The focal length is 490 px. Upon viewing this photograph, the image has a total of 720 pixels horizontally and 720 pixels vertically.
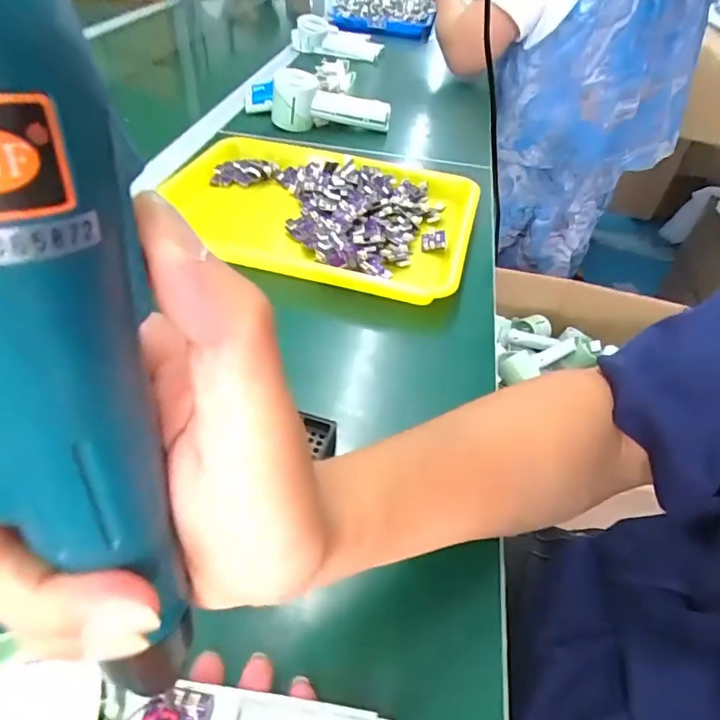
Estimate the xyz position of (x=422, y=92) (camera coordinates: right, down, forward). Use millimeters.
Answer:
(135, -577, 1066)

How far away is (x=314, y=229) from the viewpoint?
1.695 feet

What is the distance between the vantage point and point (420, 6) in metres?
1.189

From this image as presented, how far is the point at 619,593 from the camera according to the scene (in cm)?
31.2

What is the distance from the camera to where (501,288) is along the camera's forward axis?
40.19 inches

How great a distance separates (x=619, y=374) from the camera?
11.32 inches

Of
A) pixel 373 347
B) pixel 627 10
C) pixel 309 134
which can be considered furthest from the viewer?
pixel 627 10

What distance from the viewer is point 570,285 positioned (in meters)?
0.989

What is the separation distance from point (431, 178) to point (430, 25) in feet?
2.575

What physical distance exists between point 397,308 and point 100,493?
1.220 ft

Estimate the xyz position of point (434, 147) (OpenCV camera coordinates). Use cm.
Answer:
(11.1, -31.9, 74.1)

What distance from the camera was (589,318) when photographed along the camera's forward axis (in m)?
1.016

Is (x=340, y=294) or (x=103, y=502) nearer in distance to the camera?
(x=103, y=502)

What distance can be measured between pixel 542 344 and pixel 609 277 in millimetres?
920

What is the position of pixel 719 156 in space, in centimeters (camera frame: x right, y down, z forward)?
(119.8, -67.8, 164.7)

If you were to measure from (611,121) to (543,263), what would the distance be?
0.297 m

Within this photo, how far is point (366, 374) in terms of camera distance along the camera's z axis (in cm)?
39.5

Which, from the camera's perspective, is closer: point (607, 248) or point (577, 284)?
point (577, 284)

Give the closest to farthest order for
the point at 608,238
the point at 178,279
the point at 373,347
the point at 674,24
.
the point at 178,279 → the point at 373,347 → the point at 674,24 → the point at 608,238

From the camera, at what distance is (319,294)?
0.472 meters

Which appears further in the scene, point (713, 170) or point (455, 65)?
point (713, 170)

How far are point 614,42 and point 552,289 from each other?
43.3 centimetres

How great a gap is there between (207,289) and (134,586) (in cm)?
7.3
